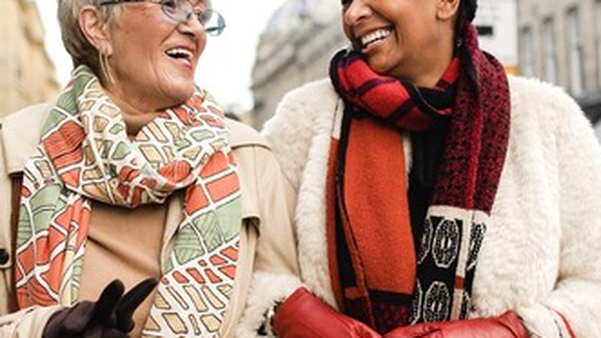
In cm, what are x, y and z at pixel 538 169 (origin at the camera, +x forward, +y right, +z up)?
(180, 52, 0)

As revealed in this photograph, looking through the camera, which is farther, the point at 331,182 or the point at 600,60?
the point at 600,60

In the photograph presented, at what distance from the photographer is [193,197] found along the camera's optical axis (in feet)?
5.97

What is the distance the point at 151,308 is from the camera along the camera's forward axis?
1.75 m

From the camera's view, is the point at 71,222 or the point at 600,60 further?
the point at 600,60

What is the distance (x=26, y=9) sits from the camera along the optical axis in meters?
69.3

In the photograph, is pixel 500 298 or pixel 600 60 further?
pixel 600 60

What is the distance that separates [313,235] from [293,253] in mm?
106

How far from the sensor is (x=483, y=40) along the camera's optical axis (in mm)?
5457

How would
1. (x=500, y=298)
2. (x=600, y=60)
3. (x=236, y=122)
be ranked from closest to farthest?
(x=500, y=298) → (x=236, y=122) → (x=600, y=60)

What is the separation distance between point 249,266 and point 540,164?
69 cm

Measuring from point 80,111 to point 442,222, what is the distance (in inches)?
33.2

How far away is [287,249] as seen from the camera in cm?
195

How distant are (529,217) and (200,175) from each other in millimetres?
723

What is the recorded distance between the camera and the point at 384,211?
1.78 m

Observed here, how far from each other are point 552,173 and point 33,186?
3.73ft

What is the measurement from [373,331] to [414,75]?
2.05 ft

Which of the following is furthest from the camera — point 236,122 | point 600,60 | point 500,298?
point 600,60

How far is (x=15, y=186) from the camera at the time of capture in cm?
182

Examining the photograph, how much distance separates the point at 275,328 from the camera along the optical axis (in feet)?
5.90

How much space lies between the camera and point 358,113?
1.93 meters

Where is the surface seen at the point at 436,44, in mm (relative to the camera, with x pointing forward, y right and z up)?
(1948, 317, 286)

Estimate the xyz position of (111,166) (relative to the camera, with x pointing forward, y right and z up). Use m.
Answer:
(1.78, -0.41, 0.00)
